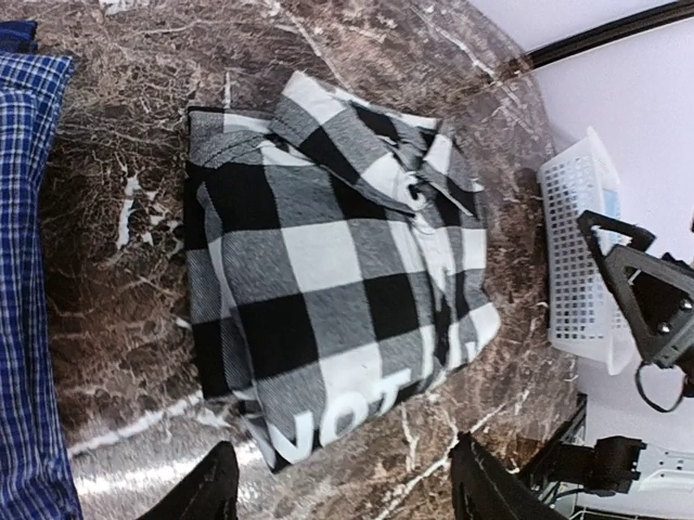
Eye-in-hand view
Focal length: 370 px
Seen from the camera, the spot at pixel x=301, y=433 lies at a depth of 170 mm.
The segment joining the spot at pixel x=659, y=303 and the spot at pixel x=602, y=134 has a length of 584 mm.
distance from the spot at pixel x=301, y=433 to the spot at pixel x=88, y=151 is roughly 181 mm
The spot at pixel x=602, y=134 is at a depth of 584 mm.
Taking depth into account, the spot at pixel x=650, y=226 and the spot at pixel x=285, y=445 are 722 mm apart.
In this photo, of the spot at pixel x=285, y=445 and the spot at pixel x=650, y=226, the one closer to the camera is the spot at pixel x=285, y=445.
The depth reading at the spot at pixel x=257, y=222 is 180 mm.
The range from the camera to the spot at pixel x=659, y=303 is 181 mm.
